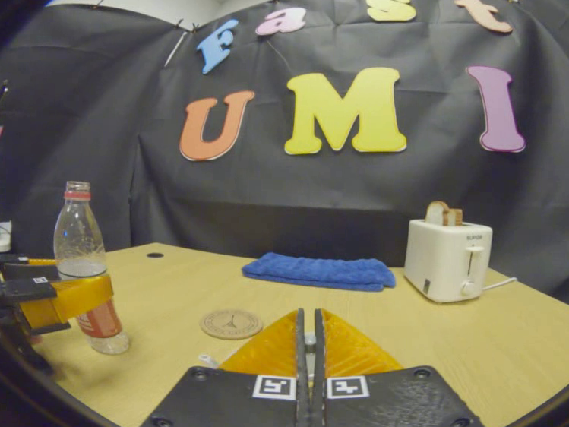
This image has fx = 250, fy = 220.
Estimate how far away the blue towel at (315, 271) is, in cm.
61.5
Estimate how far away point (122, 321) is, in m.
0.28
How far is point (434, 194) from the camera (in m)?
0.62
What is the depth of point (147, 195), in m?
0.96
